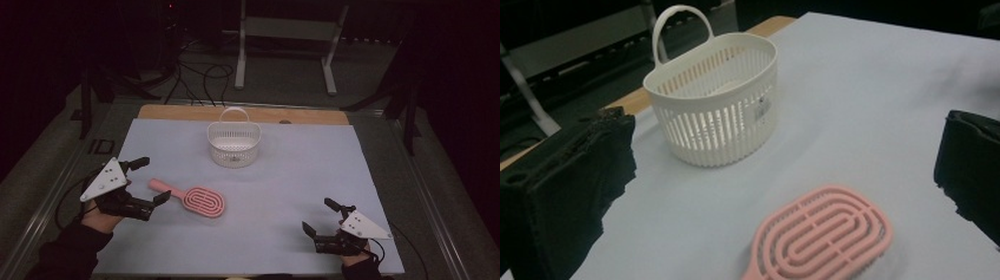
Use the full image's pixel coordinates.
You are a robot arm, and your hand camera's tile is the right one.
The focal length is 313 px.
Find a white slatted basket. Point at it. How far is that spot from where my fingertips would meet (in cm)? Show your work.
Where the fingertips would meet: at (779, 128), depth ≈ 11.4 cm
White slatted basket: at (713, 103), depth ≈ 29.9 cm
Ahead = object depth - fingertip depth = 29.9 - 11.4 = 18.5 cm
Right of the fingertips ≈ -4.7 cm
Down from the fingertips ≈ -1.1 cm
Distance = √(ahead² + right² + down²) = √(18.5² + (-4.7)² + (-1.1)²) = 19.1 cm
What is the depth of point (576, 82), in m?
1.973
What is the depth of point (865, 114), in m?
0.411
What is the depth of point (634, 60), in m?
2.173
